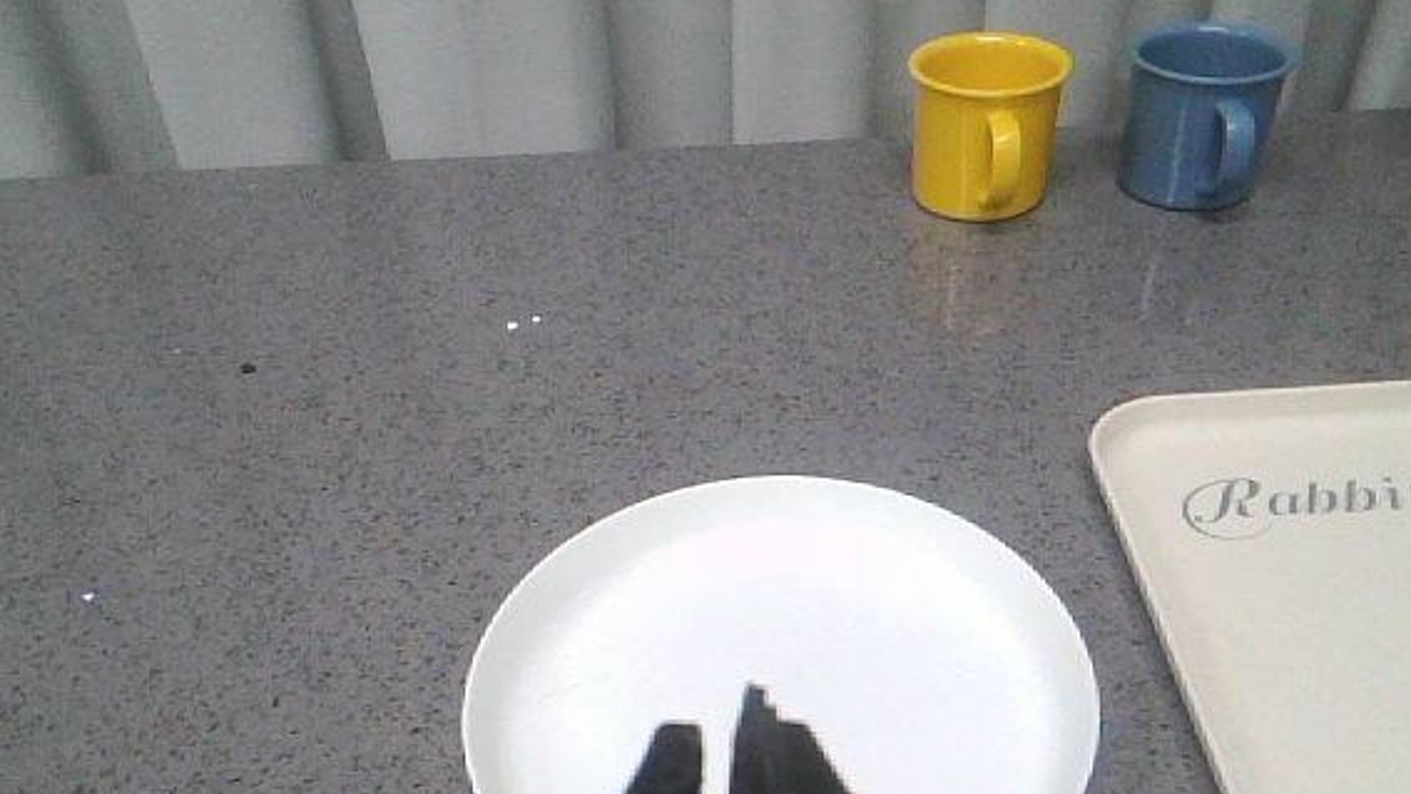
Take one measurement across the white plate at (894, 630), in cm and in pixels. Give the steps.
Actual span ≈ 18.6 cm
Edges: (471, 666), (1099, 711)
Span in the image = √((1099 − 471)² + (711 − 666)²) = 630 px
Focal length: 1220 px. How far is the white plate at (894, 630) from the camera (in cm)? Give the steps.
Depth = focal length × actual span ÷ span in the image = 1220 × 18.6 ÷ 630 = 36.0 cm
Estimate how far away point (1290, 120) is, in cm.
68.4
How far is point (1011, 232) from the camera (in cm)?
60.1
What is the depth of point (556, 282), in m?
0.586
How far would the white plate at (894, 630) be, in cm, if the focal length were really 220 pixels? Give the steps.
Depth = focal length × actual span ÷ span in the image = 220 × 18.6 ÷ 630 = 6.5 cm
